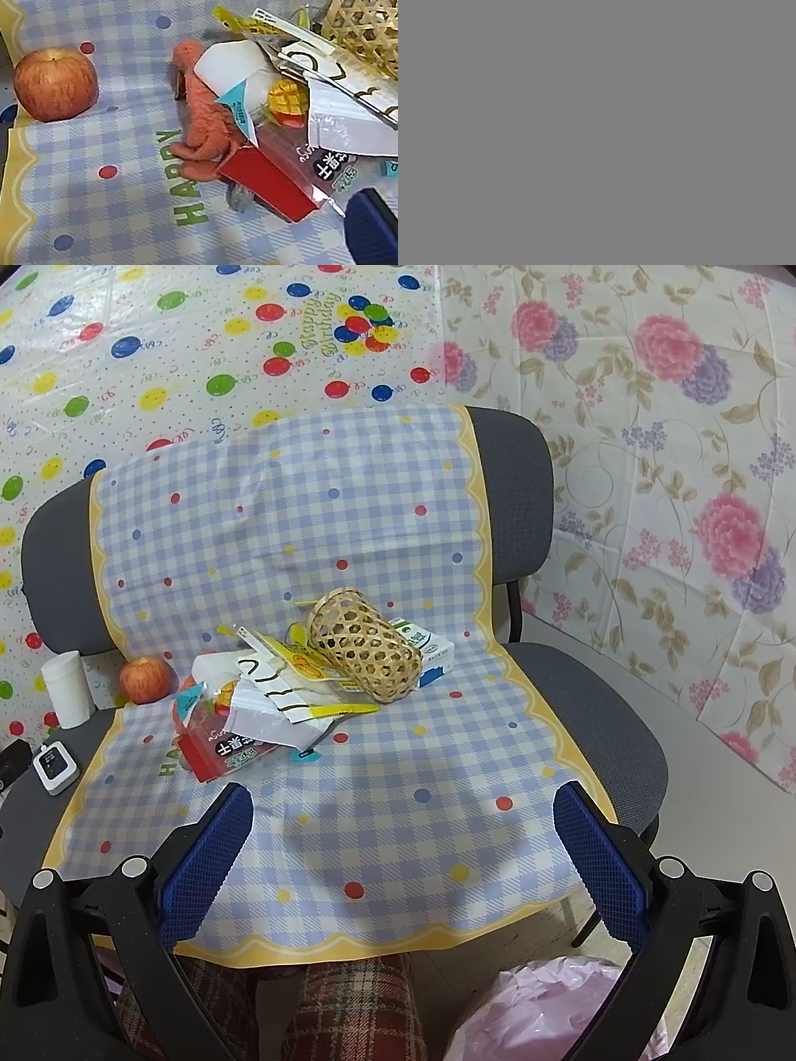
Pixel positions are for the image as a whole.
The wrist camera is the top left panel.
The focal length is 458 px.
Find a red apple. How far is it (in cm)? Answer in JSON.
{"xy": [56, 85], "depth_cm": 42.0}
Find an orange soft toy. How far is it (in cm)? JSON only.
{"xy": [203, 109], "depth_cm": 34.7}
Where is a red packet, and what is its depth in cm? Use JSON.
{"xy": [270, 183], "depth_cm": 29.7}
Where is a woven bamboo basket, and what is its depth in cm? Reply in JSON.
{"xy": [392, 35], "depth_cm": 39.1}
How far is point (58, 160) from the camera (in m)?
0.393
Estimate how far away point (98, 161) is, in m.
0.387
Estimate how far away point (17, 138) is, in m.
0.420
